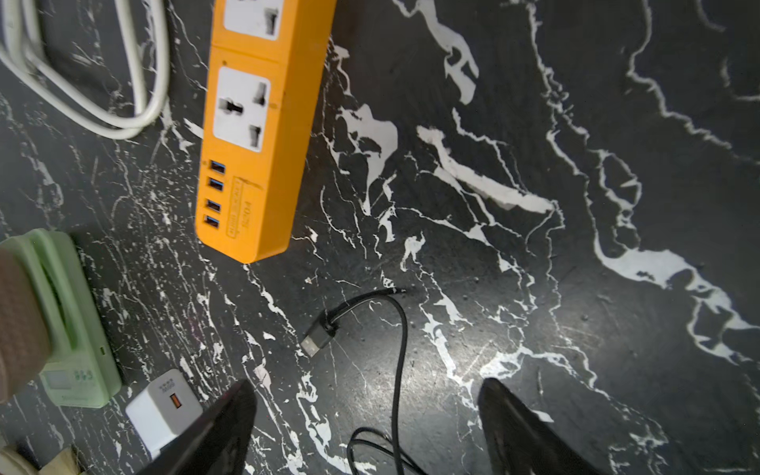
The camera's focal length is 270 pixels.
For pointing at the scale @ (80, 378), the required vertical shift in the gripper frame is down.
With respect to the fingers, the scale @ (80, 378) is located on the left.
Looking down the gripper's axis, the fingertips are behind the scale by 13 cm.
